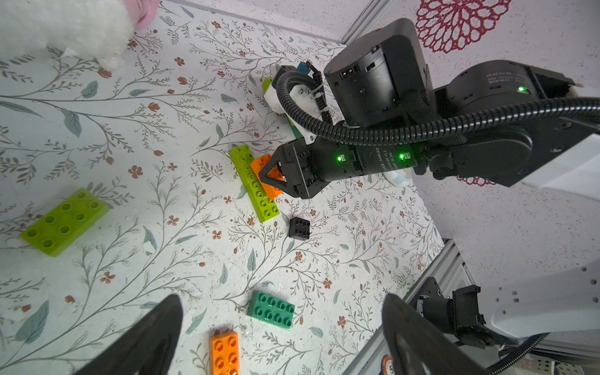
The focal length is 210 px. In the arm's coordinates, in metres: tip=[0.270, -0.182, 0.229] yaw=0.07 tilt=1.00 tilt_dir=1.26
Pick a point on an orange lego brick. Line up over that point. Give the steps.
Orange lego brick: pixel (223, 357)
Spot straight below the gripper: (199, 294)
Gap right in the picture ≈ 0.035 m
Gap up in the picture ≈ -0.065 m
Picture right, in the arm's axes = (cos(yaw), sin(yaw)) = (cos(0.07), sin(0.07)) = (0.998, 0.070)
Picture up, in the arm's axes = (-sin(yaw), cos(yaw)) = (-0.070, 0.998)
Move = gap right * picture right + gap up * picture up = 0.035 * (0.998, 0.070) + (-0.065) * (-0.070, 0.998) = (0.039, -0.062) m
Target = tip + move = (0.270, -0.182) + (0.039, -0.062) = (0.309, -0.244) m
Length of the move = sqrt(0.039^2 + (-0.062)^2) = 0.073 m
Lined up before moving (within 0.02 m)? 0.073 >= 0.02, so no
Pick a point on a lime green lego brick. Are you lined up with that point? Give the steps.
Lime green lego brick: pixel (59, 228)
Spot straight below the gripper: (199, 294)
Gap right in the picture ≈ -0.151 m
Gap up in the picture ≈ 0.060 m
Picture right, in the arm's axes = (cos(yaw), sin(yaw)) = (cos(0.07), sin(0.07)) = (0.998, 0.070)
Picture up, in the arm's axes = (-sin(yaw), cos(yaw)) = (-0.070, 0.998)
Move = gap right * picture right + gap up * picture up = -0.151 * (0.998, 0.070) + 0.060 * (-0.070, 0.998) = (-0.155, 0.049) m
Target = tip + move = (0.270, -0.182) + (-0.155, 0.049) = (0.115, -0.133) m
Length of the move = sqrt((-0.155)^2 + 0.049^2) = 0.163 m
Lined up (within 0.02 m)? 0.163 >= 0.02, so no
